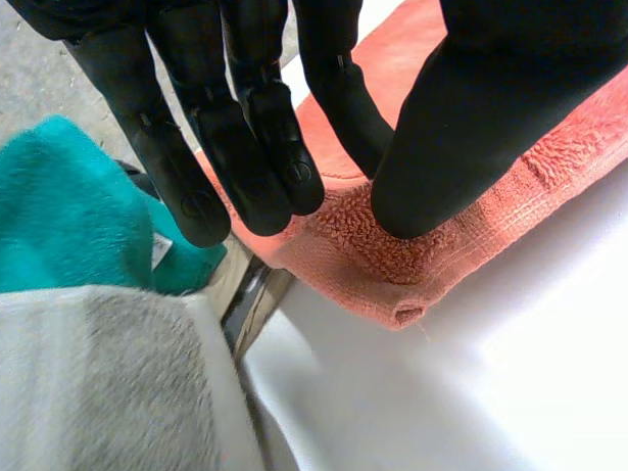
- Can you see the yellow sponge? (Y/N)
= N.
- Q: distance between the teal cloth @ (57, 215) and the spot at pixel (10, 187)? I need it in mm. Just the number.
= 27
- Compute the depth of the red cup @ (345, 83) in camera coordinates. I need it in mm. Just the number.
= No red cup in this image.
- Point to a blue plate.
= No blue plate in view.
